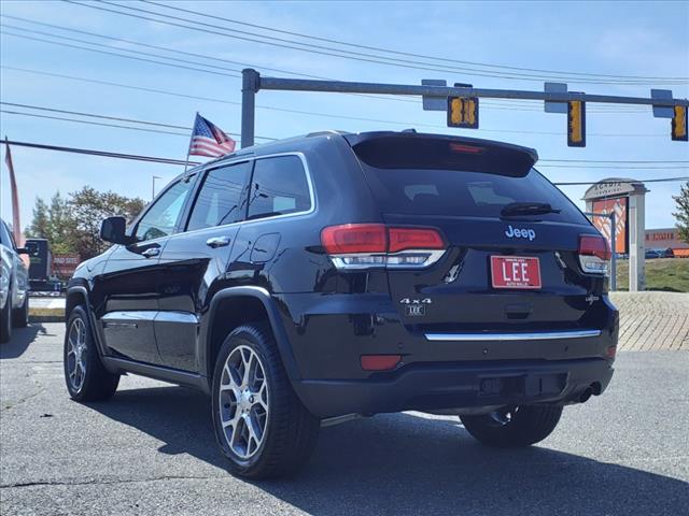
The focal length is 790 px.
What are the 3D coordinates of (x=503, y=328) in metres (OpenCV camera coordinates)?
(0.79, 0.35, 3.96)

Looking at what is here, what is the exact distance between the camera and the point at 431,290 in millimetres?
3805

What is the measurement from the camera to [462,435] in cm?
575

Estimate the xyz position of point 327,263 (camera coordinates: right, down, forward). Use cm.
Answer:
(-8, 3, 383)

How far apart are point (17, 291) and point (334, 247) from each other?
10457mm

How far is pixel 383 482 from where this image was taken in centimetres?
436

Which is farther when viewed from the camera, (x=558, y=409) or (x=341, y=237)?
(x=558, y=409)

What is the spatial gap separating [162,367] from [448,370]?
241 cm

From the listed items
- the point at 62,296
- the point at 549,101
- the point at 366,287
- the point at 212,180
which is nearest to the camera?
the point at 366,287

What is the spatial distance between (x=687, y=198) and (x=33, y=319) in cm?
3830

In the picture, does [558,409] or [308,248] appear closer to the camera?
[308,248]

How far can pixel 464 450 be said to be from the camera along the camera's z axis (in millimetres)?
5207

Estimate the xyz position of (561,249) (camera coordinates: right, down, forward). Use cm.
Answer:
(116, -4, 424)

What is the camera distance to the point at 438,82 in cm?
1820

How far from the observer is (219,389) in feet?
15.0

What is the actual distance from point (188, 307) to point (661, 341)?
11.1 metres

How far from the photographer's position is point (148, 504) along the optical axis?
3.86 meters

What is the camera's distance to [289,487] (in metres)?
4.19

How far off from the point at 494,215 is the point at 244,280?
139 cm

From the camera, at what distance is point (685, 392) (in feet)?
25.8

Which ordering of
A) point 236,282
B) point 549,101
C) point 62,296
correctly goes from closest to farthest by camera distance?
point 236,282
point 549,101
point 62,296

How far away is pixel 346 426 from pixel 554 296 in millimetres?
2449

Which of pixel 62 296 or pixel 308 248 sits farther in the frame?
pixel 62 296
